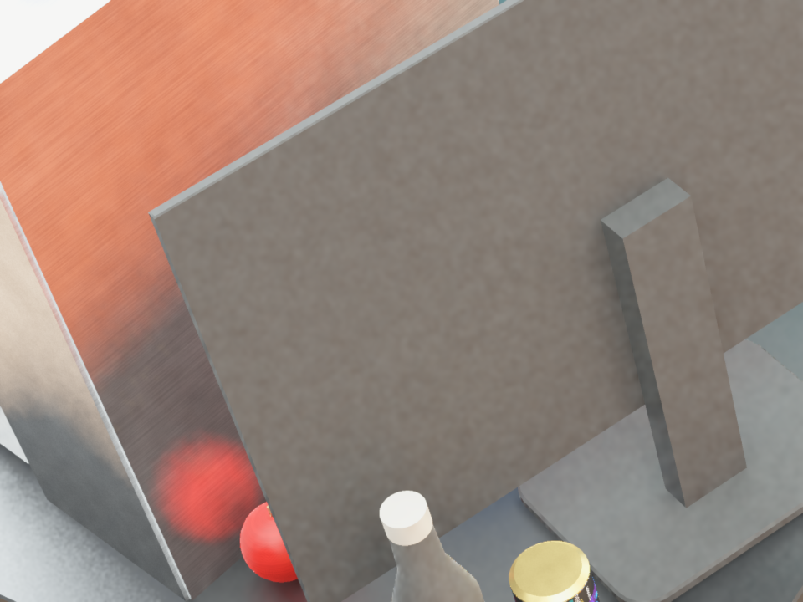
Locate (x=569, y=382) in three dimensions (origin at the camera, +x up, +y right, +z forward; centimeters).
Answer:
(-5.5, 11.3, 172.5)

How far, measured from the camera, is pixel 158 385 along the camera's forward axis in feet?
5.790

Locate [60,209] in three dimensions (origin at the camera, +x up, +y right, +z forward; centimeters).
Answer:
(5.9, -21.9, 163.7)

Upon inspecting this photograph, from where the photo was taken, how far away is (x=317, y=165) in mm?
1504

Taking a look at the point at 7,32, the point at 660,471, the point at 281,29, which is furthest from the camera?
the point at 660,471

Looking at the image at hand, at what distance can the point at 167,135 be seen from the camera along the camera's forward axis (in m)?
1.677

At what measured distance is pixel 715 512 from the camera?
1.813 metres

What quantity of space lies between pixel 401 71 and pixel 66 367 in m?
0.368

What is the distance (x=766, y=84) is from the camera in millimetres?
1676

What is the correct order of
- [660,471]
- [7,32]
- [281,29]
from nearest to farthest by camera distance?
[7,32] < [281,29] < [660,471]

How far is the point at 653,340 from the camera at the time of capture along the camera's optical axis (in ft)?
5.602

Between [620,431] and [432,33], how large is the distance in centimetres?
32.7

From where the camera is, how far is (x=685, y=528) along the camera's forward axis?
1.810 m

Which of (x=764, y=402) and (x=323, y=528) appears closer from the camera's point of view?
(x=323, y=528)

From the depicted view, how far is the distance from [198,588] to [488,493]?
0.264 meters

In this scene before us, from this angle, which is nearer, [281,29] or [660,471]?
[281,29]

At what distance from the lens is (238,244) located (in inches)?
59.16

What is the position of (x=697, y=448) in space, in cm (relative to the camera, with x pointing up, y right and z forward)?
(-10.4, 20.8, 179.4)

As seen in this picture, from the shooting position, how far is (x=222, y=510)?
1864mm

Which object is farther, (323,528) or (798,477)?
(798,477)

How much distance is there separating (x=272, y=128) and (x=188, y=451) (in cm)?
24.4

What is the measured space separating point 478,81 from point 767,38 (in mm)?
227

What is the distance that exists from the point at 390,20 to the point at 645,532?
405mm
